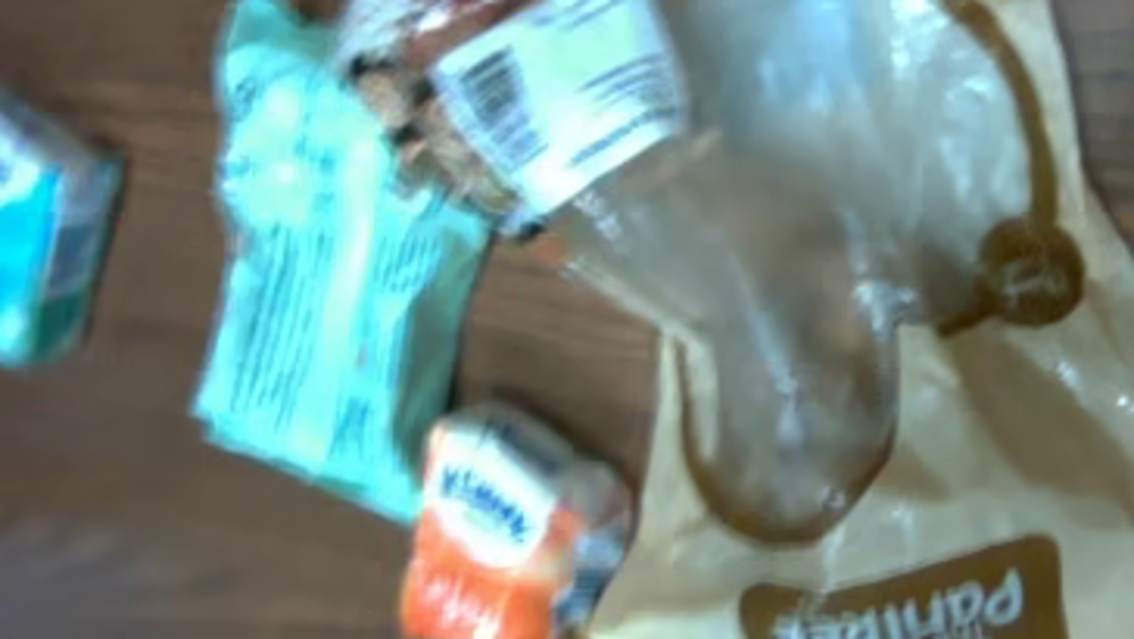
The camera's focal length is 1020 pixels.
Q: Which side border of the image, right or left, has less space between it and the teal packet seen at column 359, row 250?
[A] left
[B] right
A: A
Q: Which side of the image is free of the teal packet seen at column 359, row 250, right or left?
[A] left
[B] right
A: B
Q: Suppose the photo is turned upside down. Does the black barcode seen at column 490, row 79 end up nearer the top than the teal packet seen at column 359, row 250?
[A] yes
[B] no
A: B
